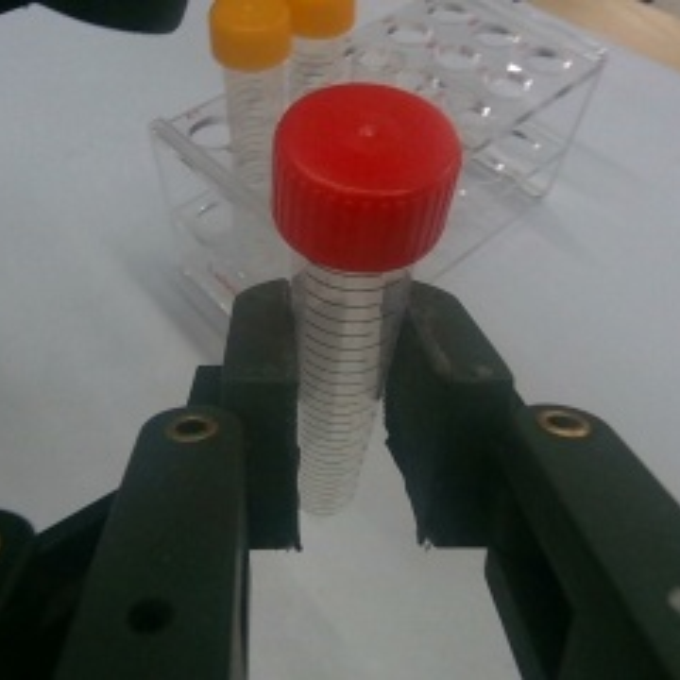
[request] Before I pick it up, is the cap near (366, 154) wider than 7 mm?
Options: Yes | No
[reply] Yes
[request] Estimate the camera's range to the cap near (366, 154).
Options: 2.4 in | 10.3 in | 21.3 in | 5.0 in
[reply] 2.4 in
